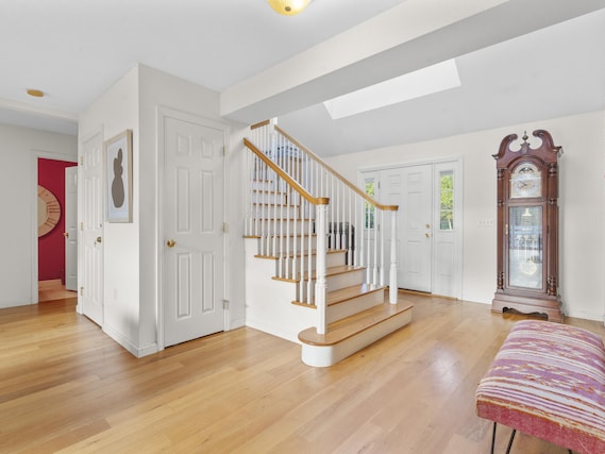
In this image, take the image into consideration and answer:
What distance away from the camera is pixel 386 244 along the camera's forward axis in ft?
17.7

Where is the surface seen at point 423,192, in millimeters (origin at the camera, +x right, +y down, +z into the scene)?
(1817, -509, 4795)

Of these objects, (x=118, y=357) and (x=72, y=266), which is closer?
(x=118, y=357)

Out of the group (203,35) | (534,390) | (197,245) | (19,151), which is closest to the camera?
(534,390)

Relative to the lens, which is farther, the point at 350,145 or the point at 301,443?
the point at 350,145

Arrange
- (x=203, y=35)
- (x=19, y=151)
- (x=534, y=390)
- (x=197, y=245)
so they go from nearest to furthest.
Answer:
(x=534, y=390) < (x=203, y=35) < (x=197, y=245) < (x=19, y=151)

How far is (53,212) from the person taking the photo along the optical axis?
18.6ft

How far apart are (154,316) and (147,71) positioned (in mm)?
2021

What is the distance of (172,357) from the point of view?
2.59 m

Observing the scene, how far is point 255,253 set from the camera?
3.28 metres

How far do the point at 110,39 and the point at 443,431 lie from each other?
3253 mm

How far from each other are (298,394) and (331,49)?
7.60 ft

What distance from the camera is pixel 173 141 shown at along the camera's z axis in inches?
111

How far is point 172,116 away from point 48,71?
1085mm

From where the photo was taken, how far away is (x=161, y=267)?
2.73 meters

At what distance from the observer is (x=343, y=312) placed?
297 centimetres

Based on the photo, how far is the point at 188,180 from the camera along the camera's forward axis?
2.93m

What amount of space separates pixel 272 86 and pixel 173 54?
0.78 m

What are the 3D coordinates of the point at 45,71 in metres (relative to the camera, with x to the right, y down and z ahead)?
(-2.18, -1.32, 2.75)

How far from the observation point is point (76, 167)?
491cm

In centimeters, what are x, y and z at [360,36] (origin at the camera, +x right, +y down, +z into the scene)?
(38, -122, 207)

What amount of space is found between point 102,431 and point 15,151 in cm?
412

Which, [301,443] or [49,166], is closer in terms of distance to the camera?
[301,443]
